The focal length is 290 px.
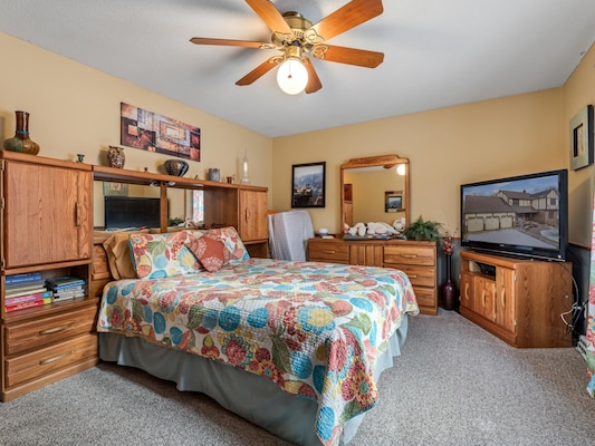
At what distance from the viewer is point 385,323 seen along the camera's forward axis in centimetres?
181

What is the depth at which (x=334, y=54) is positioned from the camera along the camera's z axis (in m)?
1.97

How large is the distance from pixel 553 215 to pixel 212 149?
3651 millimetres

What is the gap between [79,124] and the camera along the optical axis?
255cm

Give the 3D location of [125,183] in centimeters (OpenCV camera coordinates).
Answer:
(-164, -38, 283)

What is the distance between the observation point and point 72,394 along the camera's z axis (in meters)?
1.94

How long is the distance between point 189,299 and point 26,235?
1166 mm

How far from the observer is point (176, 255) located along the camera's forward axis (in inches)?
101

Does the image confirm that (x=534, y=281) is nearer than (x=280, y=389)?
No

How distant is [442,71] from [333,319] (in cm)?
251

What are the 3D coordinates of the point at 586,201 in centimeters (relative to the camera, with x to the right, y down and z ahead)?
(244, -18, 244)

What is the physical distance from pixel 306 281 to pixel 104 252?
1679 millimetres

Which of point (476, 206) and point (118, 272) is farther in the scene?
point (476, 206)

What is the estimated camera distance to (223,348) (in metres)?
1.67

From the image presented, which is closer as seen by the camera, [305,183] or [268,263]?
[268,263]

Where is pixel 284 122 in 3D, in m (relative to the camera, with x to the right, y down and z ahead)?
(-0.19, -1.41, 4.08)

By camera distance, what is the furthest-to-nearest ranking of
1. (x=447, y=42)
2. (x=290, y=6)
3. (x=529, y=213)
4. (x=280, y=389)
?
(x=529, y=213)
(x=447, y=42)
(x=290, y=6)
(x=280, y=389)

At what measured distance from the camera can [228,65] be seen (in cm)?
255

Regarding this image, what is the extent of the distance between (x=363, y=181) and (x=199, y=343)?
309 centimetres

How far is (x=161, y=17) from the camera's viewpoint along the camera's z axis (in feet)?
6.37

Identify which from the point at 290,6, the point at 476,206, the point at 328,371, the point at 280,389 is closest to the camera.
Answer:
the point at 328,371

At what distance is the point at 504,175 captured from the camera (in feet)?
10.9

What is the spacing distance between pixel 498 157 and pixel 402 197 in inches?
45.1
